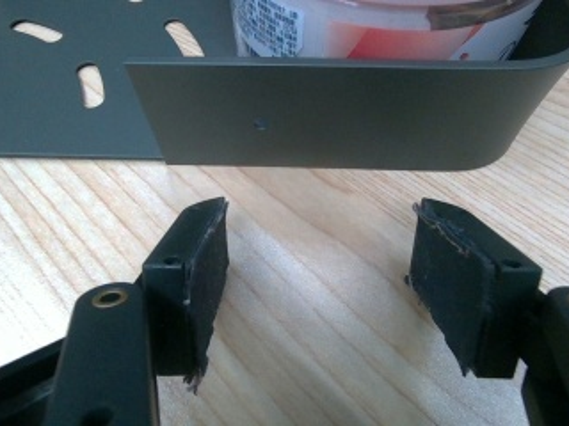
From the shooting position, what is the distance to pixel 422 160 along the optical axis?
0.402 feet

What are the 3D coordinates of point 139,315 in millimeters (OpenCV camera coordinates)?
(-22, 16, 59)

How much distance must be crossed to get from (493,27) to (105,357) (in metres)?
0.104

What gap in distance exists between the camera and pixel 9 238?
4.50 inches

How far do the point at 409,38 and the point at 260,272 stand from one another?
2.77 inches

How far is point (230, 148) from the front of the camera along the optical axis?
11.9 cm

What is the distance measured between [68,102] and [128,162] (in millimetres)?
38

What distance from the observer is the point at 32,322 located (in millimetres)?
102

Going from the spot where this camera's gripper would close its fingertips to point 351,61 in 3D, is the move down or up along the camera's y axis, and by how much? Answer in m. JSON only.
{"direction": "up", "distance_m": 0.043}

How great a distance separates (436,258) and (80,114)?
12.7cm

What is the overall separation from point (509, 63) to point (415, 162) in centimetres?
3.8

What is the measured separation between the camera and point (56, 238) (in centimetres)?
11.4

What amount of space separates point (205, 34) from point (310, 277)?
0.113 m

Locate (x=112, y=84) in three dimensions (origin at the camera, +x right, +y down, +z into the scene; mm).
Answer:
(-65, -49, 145)

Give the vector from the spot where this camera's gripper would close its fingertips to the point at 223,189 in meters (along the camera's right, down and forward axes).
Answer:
(-0.028, -0.014, 0.011)

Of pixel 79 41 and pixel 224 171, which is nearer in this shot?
pixel 224 171

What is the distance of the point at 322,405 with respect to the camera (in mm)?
92

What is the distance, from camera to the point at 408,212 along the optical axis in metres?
0.119

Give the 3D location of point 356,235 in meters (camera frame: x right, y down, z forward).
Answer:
(0.021, 0.007, 0.115)

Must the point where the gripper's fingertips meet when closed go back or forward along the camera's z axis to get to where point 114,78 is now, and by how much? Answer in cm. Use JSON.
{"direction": "forward", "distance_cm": 3.4}

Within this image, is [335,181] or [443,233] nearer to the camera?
[443,233]

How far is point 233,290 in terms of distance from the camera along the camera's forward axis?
0.349ft

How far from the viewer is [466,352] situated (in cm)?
7.0

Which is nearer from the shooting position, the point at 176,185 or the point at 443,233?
the point at 443,233

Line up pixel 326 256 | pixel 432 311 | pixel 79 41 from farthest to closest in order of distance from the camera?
pixel 79 41, pixel 326 256, pixel 432 311

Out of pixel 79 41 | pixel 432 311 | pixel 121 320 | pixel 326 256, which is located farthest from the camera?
pixel 79 41

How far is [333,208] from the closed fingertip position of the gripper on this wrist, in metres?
0.013
